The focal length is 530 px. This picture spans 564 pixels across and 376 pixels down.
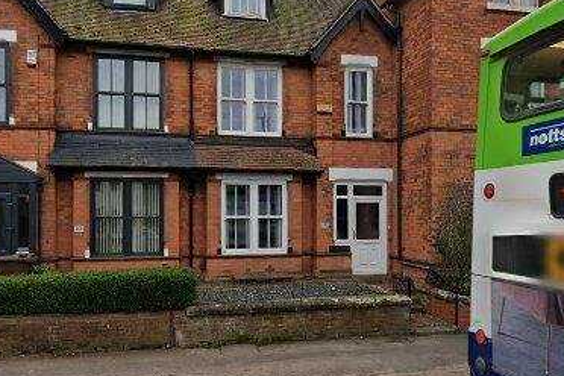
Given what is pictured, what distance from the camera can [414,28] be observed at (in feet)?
50.6

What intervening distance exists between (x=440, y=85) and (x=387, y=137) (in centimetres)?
229

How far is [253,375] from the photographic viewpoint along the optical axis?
784 cm

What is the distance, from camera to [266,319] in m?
9.61

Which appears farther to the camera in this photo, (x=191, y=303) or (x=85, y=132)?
(x=85, y=132)

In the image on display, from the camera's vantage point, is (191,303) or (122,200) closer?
(191,303)

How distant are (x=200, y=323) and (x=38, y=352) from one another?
2.80 meters

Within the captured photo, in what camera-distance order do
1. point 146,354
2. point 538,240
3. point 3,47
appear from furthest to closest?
point 3,47 → point 146,354 → point 538,240

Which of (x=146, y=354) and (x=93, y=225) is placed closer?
(x=146, y=354)

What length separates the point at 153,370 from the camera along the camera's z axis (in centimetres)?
796

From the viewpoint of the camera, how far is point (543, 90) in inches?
181

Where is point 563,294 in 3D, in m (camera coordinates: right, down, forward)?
(2.17, 0.84, 4.22)

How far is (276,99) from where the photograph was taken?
15.6 m

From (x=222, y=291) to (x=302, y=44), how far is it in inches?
304

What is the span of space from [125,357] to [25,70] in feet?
27.4

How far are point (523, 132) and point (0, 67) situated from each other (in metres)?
12.7

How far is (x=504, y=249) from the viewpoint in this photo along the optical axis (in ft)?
16.0

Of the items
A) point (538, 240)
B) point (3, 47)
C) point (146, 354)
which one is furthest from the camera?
point (3, 47)

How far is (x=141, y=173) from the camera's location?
547 inches

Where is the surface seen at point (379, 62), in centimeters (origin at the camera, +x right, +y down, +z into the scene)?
(285, -367, 1611)

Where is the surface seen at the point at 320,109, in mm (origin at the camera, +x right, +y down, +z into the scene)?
(1073, -2228, 15539)

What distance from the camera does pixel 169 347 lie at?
30.1 ft

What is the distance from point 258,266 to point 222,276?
1097 mm
